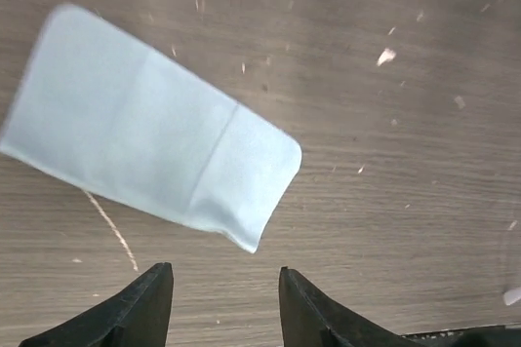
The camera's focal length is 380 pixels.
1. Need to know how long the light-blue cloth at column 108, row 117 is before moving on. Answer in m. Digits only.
0.137
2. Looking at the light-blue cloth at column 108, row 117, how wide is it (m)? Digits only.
0.071
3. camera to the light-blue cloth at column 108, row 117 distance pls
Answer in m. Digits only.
0.174
